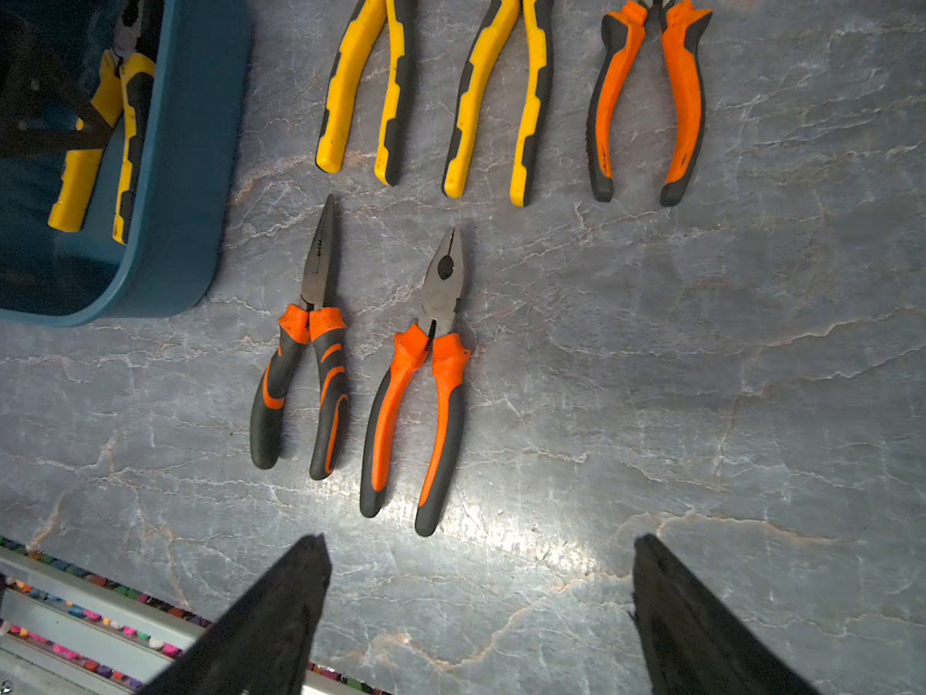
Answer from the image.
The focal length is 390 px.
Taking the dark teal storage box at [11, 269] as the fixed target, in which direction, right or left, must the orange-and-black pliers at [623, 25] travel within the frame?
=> Left.
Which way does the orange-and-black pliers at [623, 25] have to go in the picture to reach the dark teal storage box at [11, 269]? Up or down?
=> Down.
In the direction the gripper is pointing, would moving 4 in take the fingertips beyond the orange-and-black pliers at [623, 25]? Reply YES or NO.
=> NO.
